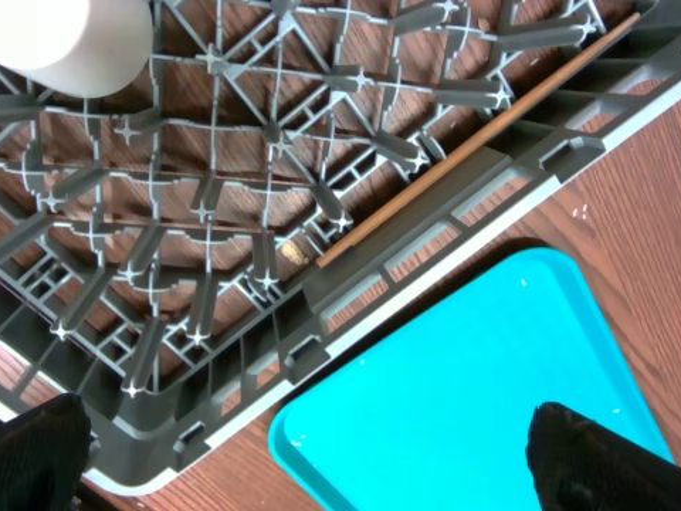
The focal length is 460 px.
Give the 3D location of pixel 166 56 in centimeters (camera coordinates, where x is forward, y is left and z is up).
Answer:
(27.0, 10.5, 12.0)

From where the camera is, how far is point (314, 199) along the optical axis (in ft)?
1.08

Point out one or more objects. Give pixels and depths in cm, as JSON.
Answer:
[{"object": "grey dish rack", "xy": [280, 213], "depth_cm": 32.9}, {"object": "white cup", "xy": [54, 34], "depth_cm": 17.3}, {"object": "large teal tray", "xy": [495, 398], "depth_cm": 43.9}]

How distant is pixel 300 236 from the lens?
33.6 cm

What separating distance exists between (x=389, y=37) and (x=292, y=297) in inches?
7.44

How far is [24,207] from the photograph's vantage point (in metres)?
0.30

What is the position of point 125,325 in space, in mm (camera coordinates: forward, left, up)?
(329, 158, -52)

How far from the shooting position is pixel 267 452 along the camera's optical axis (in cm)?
41.5

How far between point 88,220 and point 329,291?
0.17 meters

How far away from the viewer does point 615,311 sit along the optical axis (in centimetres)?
43.2

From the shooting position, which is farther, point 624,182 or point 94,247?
point 624,182

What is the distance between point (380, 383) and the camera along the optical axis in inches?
16.07

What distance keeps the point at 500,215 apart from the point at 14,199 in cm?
31.0

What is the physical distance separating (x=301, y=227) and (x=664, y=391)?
1.361ft

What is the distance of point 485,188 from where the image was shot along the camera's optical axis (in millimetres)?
284

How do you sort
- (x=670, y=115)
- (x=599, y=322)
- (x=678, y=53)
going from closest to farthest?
(x=678, y=53)
(x=670, y=115)
(x=599, y=322)

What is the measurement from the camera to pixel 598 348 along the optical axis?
436 millimetres

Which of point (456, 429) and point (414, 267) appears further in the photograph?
point (456, 429)
